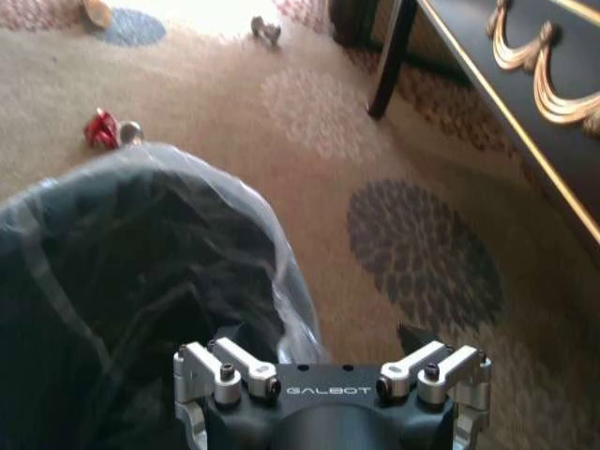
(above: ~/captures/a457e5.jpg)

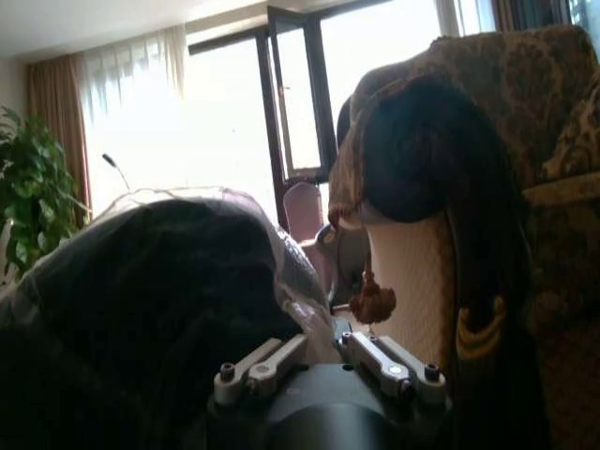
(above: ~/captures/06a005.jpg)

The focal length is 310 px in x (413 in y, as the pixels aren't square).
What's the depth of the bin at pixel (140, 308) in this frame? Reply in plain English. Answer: The estimated depth of the bin at pixel (140, 308) from the camera is 213 millimetres.
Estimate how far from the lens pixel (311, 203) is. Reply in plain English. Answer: The camera's distance to pixel (311, 203) comes out to 3116 millimetres.
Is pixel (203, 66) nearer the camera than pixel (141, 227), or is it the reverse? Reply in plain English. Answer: In the depth comparison of pixel (203, 66) and pixel (141, 227), the closer one is pixel (141, 227).
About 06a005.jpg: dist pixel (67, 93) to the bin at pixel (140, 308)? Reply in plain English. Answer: The straight-line distance between pixel (67, 93) and the bin at pixel (140, 308) is 3932 millimetres.
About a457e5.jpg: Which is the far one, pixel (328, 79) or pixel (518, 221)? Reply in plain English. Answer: Between pixel (328, 79) and pixel (518, 221), the object deeper in the scene is pixel (328, 79).
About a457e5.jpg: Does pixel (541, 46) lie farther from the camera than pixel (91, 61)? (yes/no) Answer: no
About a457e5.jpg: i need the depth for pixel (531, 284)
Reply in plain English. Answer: Pixel (531, 284) is at a depth of 693 millimetres.
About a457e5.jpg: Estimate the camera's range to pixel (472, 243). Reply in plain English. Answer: The depth of pixel (472, 243) is 733 millimetres.
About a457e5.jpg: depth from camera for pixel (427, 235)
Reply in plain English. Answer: By my estimate, pixel (427, 235) is 710 millimetres from the camera.
